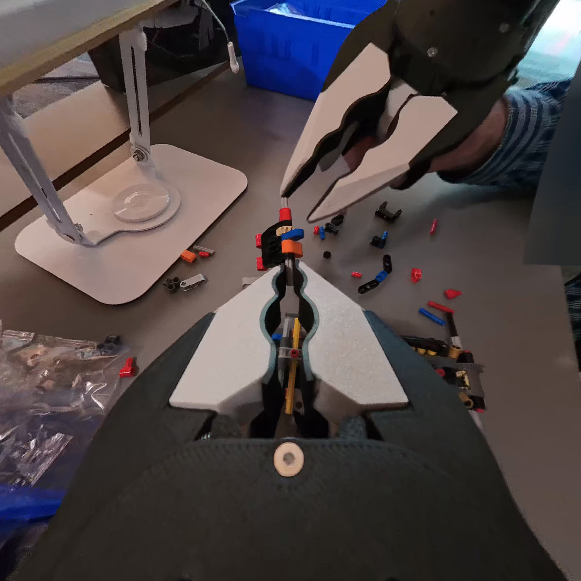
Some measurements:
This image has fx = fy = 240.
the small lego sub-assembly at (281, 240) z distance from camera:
15 cm
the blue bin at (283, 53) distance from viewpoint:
39 cm
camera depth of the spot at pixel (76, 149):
34 cm
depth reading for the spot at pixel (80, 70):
196 cm
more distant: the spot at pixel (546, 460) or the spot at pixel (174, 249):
The spot at pixel (174, 249)
